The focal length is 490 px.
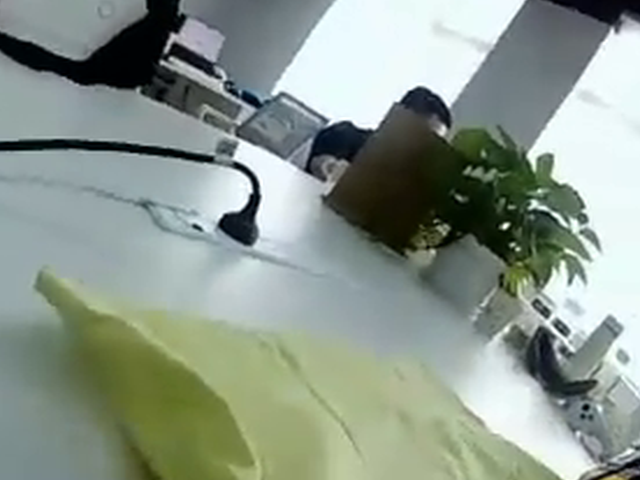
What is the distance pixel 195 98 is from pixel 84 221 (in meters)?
2.947

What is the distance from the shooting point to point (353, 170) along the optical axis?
3.168ft

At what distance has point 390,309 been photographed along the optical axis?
0.552 meters

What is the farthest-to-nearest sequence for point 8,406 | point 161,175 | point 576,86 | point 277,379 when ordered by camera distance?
point 576,86 → point 161,175 → point 277,379 → point 8,406

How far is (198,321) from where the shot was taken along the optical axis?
0.224m

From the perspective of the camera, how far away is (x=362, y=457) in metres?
0.204

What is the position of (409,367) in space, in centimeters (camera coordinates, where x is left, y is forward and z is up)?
(-7.6, 39.1, -10.4)

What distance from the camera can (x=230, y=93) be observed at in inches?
124.54

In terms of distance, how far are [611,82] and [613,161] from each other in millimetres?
522

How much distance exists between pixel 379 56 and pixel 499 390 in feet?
11.314

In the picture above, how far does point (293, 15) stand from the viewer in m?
4.356

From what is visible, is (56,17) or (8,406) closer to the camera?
(8,406)

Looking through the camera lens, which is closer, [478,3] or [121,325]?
[121,325]

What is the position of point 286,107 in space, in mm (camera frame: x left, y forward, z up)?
(196, 3039, 853)

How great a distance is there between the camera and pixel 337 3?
4.058m

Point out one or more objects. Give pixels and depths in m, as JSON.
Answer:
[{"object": "garment", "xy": [381, 474], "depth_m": 0.203}, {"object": "potted plant", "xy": [502, 216], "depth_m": 0.890}]

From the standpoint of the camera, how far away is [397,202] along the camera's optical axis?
0.985 metres

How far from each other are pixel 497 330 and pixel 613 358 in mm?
285
